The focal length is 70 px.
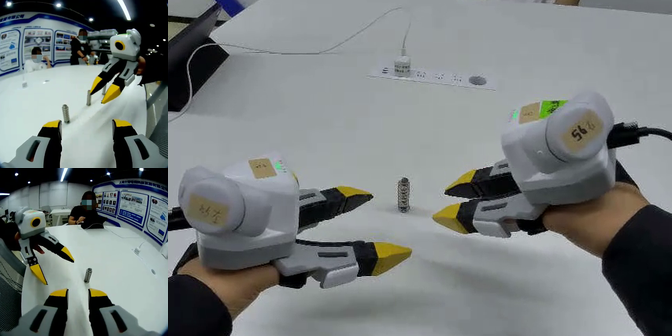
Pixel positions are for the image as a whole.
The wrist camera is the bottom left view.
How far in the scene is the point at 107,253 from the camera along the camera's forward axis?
1.146 feet

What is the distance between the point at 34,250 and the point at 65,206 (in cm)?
441.4

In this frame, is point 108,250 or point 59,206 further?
point 59,206

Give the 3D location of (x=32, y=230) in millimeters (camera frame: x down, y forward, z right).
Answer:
(-53, 140, -123)

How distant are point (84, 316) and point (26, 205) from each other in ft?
16.671

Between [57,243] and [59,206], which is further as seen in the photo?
[59,206]

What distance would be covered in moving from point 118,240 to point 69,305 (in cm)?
50.4

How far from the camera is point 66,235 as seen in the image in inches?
18.17

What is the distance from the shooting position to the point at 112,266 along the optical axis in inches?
11.13

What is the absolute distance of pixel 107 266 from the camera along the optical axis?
279mm

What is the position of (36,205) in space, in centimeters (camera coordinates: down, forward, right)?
(-275.1, 294.3, -267.1)

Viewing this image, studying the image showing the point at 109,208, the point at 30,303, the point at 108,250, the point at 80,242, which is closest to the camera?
the point at 30,303

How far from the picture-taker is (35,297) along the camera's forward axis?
143 mm

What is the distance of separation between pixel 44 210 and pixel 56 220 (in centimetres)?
179.6

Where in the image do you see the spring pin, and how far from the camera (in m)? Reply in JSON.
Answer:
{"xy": [87, 274], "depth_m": 0.194}

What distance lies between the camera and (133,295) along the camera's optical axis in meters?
0.174

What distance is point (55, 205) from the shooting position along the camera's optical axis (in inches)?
135.12

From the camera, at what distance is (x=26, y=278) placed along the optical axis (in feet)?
0.592
